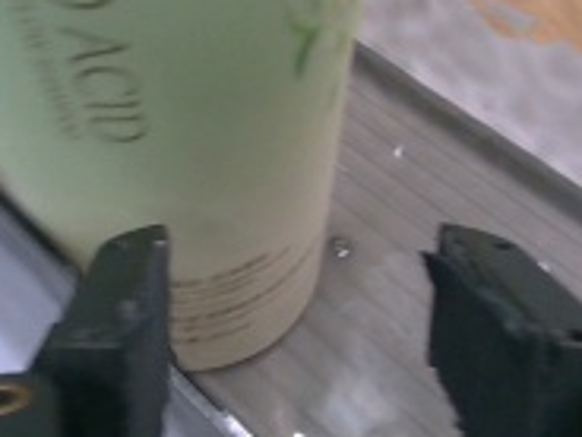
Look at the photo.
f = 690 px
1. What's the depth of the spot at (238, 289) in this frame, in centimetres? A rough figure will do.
approximately 15 cm
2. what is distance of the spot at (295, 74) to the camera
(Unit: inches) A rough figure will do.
approximately 4 in
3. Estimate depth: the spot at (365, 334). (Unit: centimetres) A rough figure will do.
approximately 21 cm
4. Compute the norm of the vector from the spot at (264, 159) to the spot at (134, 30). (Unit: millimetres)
approximately 39 mm
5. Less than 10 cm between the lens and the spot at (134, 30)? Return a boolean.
true
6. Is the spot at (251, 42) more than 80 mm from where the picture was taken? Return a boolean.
true
